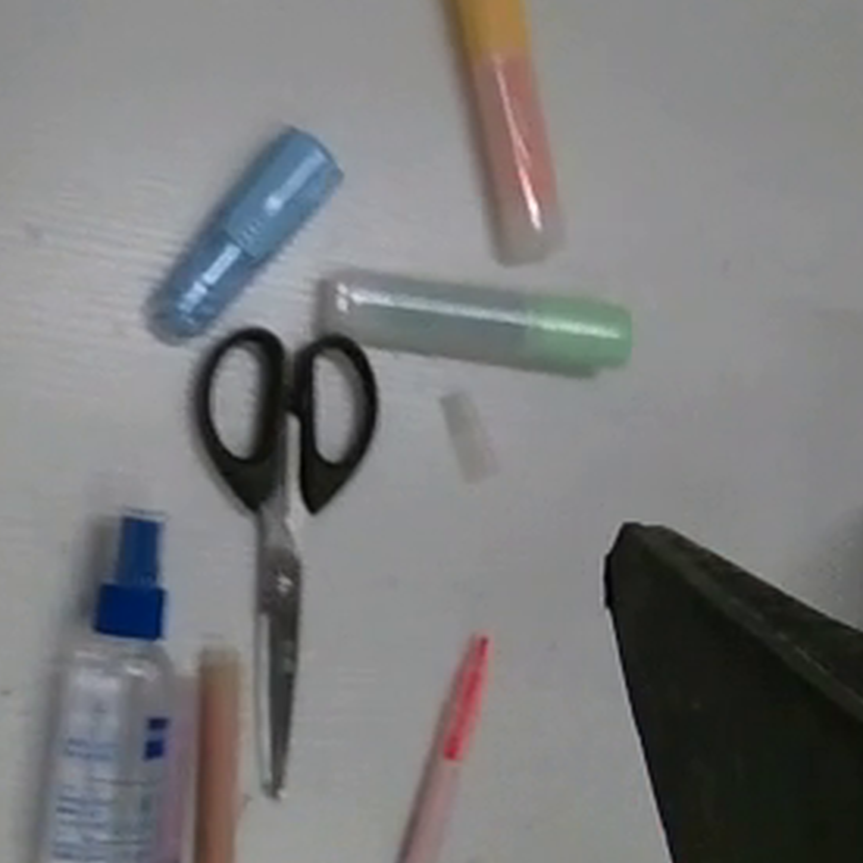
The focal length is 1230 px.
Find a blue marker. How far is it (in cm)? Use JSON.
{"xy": [292, 176], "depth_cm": 41.8}
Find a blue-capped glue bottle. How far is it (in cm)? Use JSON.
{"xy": [111, 695], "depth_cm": 37.3}
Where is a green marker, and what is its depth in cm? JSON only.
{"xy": [542, 333], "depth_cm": 44.3}
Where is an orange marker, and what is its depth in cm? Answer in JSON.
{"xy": [214, 827], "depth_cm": 39.8}
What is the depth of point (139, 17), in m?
0.420
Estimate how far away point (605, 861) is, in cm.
44.9
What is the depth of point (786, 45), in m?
0.512
